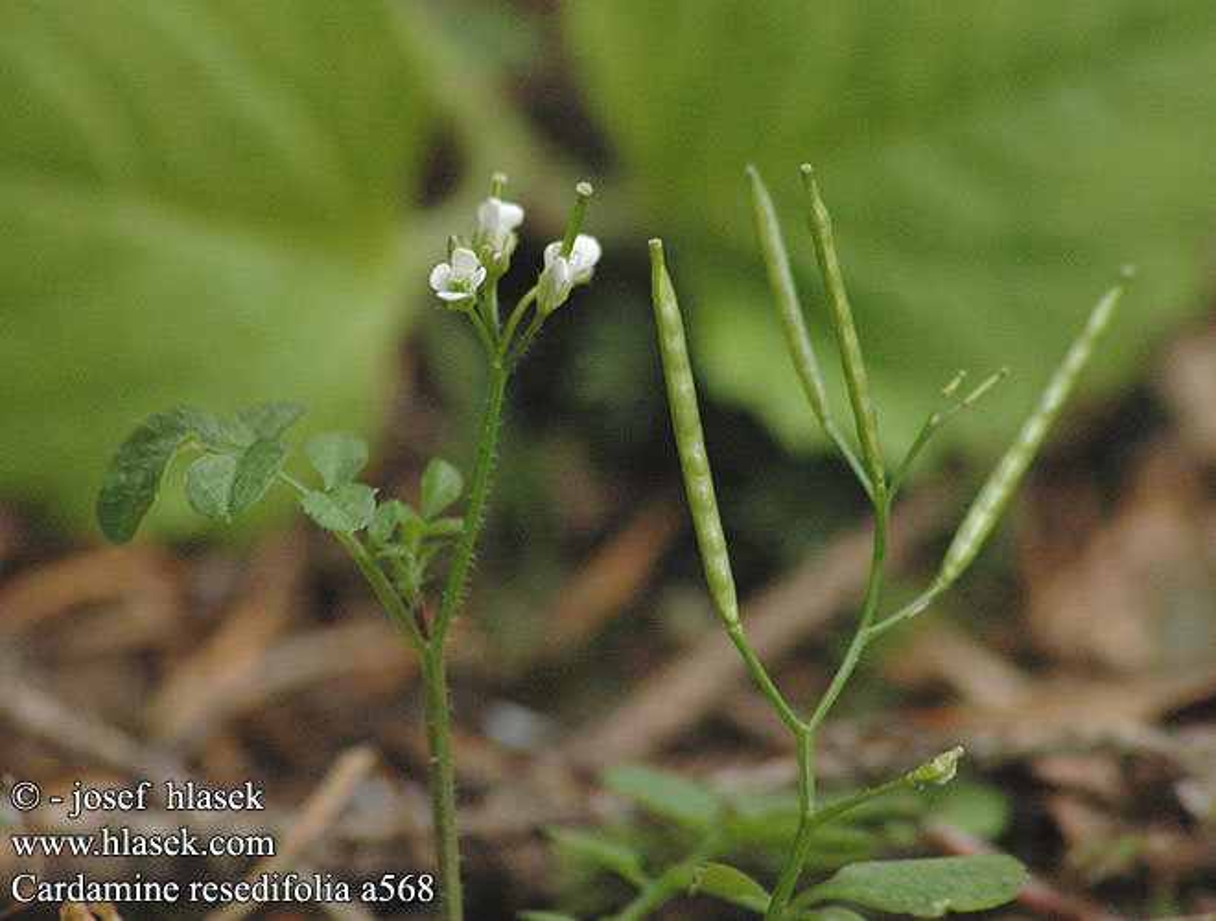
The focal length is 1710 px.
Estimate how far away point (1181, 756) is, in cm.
11.5
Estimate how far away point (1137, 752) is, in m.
0.12
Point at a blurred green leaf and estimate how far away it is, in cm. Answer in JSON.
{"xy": [923, 885], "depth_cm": 8.9}
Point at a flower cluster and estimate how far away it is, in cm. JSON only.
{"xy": [498, 249], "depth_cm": 8.9}
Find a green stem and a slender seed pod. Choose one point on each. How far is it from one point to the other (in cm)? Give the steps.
Green stem: pixel (472, 503), depth ≈ 8.9 cm
Slender seed pod: pixel (691, 439), depth ≈ 8.9 cm
Offset in the image plane ≈ 1.2 cm
Depth offset = 8.9 − 8.9 = 0.0 cm
Distance = √(offset in the image plane² + depth offset²) = √(1.2² + 0.0²) = 1.2 cm
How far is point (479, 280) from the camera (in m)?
0.09
